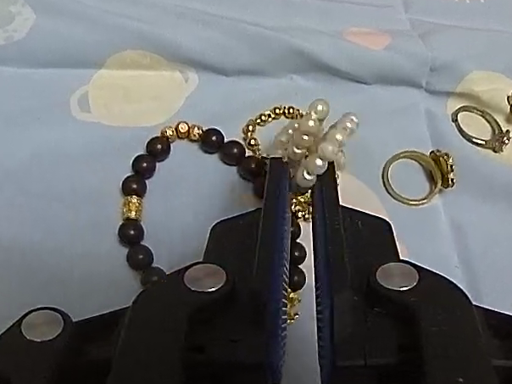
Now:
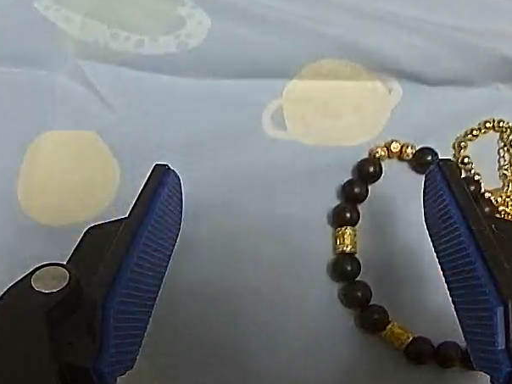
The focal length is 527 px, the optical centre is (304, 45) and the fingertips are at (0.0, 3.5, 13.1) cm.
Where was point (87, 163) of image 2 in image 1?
out of view
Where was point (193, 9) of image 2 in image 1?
[22, 7]
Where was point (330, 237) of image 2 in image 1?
[120, 206]
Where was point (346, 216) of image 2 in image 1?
[133, 187]
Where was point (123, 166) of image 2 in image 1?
out of view
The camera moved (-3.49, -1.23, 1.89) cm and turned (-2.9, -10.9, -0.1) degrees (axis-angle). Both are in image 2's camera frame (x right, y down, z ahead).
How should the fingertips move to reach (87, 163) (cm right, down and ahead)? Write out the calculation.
Same point in image 1: out of view, so can't triangulate
Depth by eye: about 15.2 cm
Right of the camera: about -6.8 cm
Down from the camera: about 3.7 cm
Offset = (right, down, depth) - fingertips = (-6.8, 3.7, 15.2) - (0.0, 3.5, 13.1) = (-6.8, 0.2, 2.1) cm
Is that point where the fingertips would close? no
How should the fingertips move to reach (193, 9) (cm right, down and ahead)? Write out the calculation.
Same point in image 1: (22, 7)
Lens distortion: too large to triangulate
Depth by eye: about 18.7 cm
Right of the camera = (x - centre x) * depth / focal length = (193 - 304) * 18.7 / 527 = -3.9 cm
Down from the camera = (y - centre y) * depth / focal length = (9 - 45) * 18.7 / 527 = -1.3 cm
Offset = (right, down, depth) - fingertips = (-3.9, -1.3, 18.7) - (0.0, 3.5, 13.1) = (-3.9, -4.8, 5.6) cm
Is that point where the fingertips would close? no
